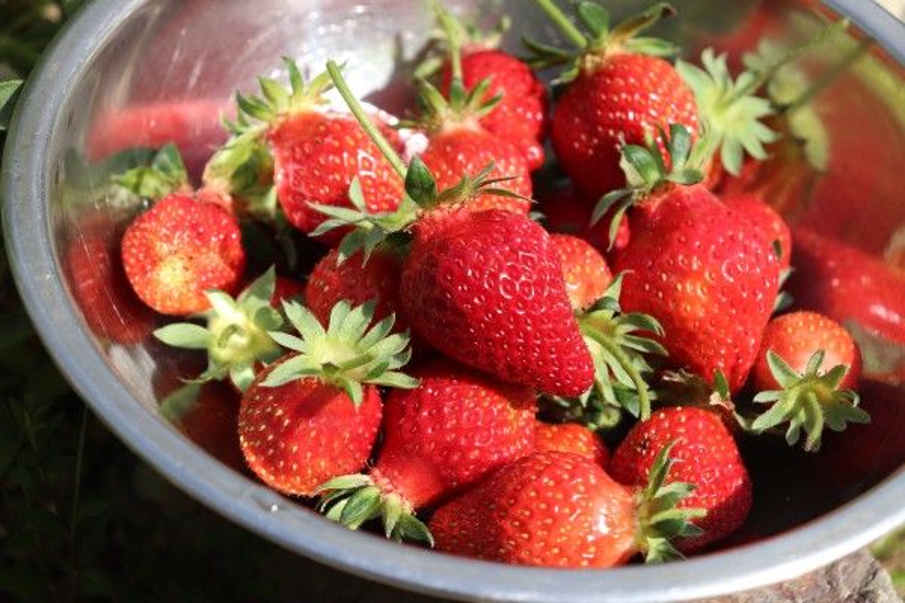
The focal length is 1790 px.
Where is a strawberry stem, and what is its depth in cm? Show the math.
Pixel: (365, 121)
Opposite edges: (328, 61), (404, 178)
Apparent size = √((404 - 328)² + (178 - 61)²) = 140 px
Actual size ≈ 2.3 cm
Depth = focal length · actual size / apparent size = 1790 · 2.3 / 140 = 29.4 cm
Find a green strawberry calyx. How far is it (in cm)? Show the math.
Pixel: (411, 201)
Opposite edges: (311, 204), (518, 195)
Apparent size = √((518 - 311)² + (204 - 195)²) = 207 px
Actual size ≈ 3.3 cm
Depth = focal length · actual size / apparent size = 1790 · 3.3 / 207 = 28.5 cm
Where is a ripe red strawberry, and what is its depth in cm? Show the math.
Pixel: (560, 516)
Opposite edges: (433, 516), (696, 513)
Apparent size = √((696 - 433)² + (516 - 513)²) = 263 px
Actual size ≈ 4.0 cm
Depth = focal length · actual size / apparent size = 1790 · 4.0 / 263 = 27.2 cm
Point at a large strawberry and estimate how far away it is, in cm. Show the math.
Pixel: (477, 279)
Opposite edges: (329, 65), (582, 391)
Apparent size = √((582 - 329)² + (391 - 65)²) = 413 px
Actual size ≈ 6.4 cm
Depth = focal length · actual size / apparent size = 1790 · 6.4 / 413 = 27.7 cm
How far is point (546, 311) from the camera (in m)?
0.28
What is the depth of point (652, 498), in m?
0.27
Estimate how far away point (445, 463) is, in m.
0.28
